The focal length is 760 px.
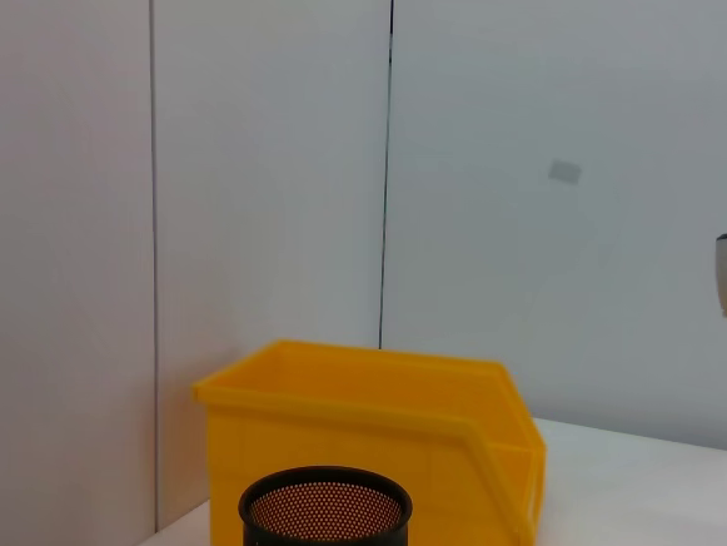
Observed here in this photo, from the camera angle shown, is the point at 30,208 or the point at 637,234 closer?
the point at 30,208

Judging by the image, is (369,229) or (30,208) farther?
(369,229)

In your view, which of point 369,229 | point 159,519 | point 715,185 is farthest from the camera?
point 369,229

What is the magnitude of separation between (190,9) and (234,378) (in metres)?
0.254

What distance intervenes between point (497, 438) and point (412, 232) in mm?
355

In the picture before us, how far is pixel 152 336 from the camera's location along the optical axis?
51.5cm

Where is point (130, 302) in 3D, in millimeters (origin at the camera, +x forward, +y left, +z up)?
(491, 150, -19)

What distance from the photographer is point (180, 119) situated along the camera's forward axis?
0.521 meters

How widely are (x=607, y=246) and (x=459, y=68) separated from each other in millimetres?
246

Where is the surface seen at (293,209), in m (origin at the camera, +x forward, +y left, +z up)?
(0.681, 0.063, 0.057)

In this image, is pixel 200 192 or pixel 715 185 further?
pixel 715 185

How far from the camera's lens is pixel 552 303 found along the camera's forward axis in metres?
0.822

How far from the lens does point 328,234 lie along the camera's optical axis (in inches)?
29.61

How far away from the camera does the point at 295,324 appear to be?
2.311 ft

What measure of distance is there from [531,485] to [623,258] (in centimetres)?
36.7

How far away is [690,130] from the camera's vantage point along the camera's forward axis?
2.480 feet

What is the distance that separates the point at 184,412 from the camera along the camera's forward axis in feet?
1.829

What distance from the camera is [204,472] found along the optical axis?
1.931 ft

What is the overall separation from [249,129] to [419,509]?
317 mm

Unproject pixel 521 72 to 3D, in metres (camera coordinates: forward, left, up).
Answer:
(0.806, -0.165, 0.211)

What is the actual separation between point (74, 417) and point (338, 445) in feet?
0.521

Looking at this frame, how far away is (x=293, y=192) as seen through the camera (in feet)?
2.225

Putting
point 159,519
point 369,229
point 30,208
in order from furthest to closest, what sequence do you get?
point 369,229 → point 159,519 → point 30,208
